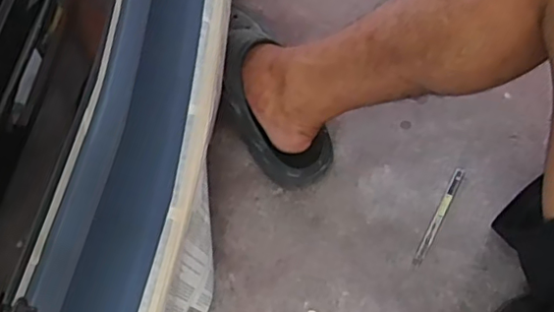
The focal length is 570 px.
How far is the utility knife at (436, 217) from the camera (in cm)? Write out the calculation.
Edges: (461, 169), (415, 265)
Real size across the line of sight ~ 13.2 cm
Size in pixels = sqrt((461 - 415)**2 + (265 - 169)**2) = 106 px
Distance from the camera = focal length * real size / size in pixels = 570 * 13.2 / 106 = 71.0 cm
